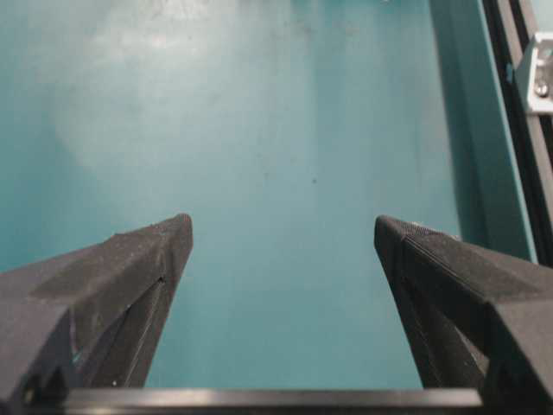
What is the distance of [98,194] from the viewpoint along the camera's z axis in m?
0.292

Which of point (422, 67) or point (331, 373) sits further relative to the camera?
point (422, 67)

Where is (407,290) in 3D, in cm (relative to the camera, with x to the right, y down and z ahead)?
(3.5, 2.2, 13.9)

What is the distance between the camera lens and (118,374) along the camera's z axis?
122 mm

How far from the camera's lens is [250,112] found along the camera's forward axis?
1.048 ft

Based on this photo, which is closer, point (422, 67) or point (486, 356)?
point (486, 356)

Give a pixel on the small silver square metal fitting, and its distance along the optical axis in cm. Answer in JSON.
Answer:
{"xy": [540, 73], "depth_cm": 27.6}

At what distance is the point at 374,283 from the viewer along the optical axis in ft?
0.864

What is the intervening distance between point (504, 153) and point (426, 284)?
21.1 centimetres

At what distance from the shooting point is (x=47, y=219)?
284 mm

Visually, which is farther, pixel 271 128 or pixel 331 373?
pixel 271 128

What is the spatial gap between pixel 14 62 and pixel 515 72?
29.5 cm

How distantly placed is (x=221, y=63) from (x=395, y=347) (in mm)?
198

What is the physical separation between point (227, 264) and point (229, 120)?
0.091 metres

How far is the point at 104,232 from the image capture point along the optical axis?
28.0cm

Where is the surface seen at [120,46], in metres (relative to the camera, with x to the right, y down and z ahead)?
(-0.094, -0.101, 0.350)

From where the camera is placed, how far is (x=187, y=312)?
0.845 feet

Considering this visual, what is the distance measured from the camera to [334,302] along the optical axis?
0.849 feet
